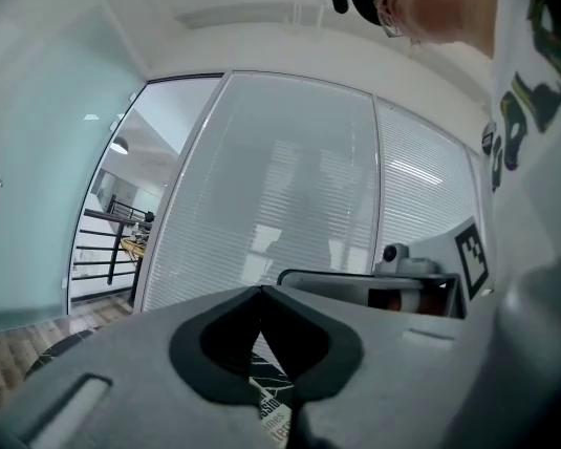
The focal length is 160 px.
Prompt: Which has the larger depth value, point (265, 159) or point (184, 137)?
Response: point (184, 137)

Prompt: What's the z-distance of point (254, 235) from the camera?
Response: approx. 0.724 m

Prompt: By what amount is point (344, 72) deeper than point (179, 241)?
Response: approx. 0.143 m

